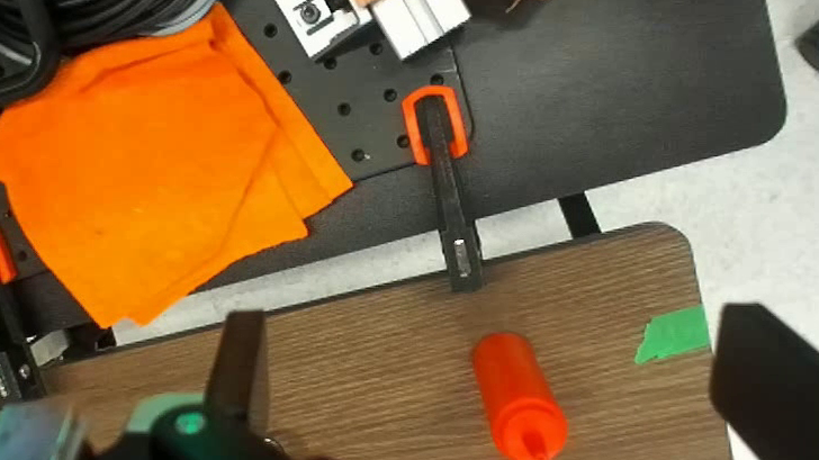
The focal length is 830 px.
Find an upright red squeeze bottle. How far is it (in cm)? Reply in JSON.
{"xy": [514, 395], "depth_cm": 38.9}
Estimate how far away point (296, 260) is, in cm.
46.8
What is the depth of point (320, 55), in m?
0.420
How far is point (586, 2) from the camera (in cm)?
42.3
